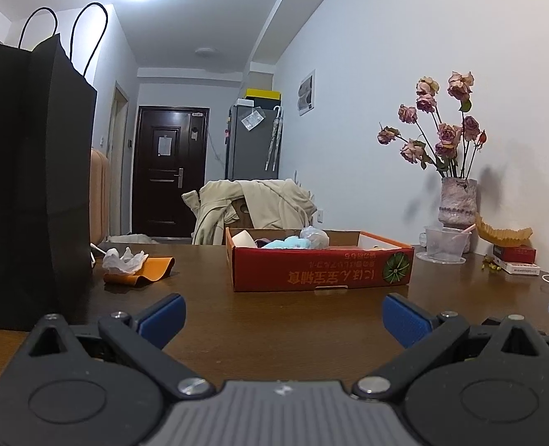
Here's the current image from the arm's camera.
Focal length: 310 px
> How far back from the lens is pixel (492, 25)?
678 mm
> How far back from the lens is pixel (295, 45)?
2801 mm
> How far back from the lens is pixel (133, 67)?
3691 mm
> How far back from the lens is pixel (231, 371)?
251 mm
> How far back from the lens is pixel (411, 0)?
1073 mm
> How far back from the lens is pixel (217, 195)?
1328 mm
